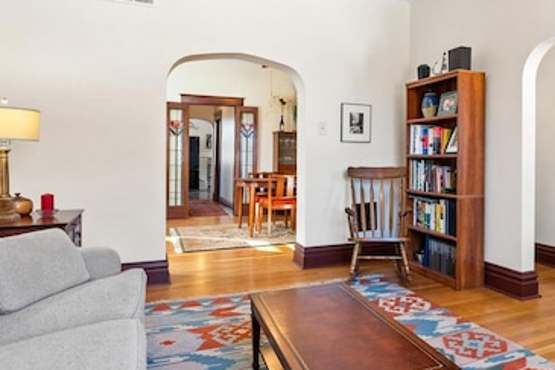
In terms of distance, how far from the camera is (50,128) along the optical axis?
12.0 ft

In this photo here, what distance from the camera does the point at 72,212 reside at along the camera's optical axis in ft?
10.8

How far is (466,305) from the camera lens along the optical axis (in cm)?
302

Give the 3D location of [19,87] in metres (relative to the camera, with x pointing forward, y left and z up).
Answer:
(3.58, 1.96, 0.77)

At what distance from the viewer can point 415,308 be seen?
9.79 feet

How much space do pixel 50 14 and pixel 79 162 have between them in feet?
3.90

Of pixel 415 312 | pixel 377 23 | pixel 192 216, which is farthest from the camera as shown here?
pixel 192 216

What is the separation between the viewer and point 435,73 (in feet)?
12.8

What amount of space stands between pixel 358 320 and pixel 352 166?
2772mm

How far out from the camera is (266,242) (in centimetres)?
553

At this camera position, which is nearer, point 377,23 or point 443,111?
point 443,111

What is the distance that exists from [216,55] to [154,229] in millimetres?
1680

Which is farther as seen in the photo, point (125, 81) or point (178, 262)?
point (178, 262)

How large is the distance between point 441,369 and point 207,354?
1.49 metres

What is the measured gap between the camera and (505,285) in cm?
322

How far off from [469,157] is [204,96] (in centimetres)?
545

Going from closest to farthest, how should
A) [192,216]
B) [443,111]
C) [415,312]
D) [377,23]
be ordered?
[415,312] → [443,111] → [377,23] → [192,216]

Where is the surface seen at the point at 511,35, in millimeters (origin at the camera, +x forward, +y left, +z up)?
(3121, -1928, 1226)

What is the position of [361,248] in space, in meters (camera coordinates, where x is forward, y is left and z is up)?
(4.06, -0.84, -0.62)

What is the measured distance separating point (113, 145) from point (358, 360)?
3.01 meters

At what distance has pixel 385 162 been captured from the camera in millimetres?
4579

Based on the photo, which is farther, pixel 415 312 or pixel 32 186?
pixel 32 186

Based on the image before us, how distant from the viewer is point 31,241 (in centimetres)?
225
